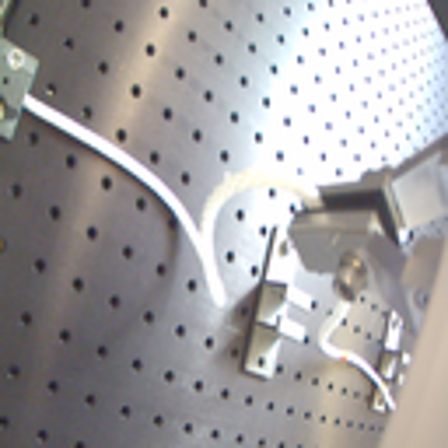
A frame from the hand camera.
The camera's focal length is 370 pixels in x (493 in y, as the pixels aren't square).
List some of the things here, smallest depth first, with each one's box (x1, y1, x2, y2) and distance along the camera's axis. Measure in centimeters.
- metal bracket: [0, 38, 38, 140]; 17.1 cm
- white cable: [24, 94, 224, 304]; 19.2 cm
- metal bracket: [245, 231, 312, 378]; 28.2 cm
- metal bracket: [371, 312, 410, 413]; 39.2 cm

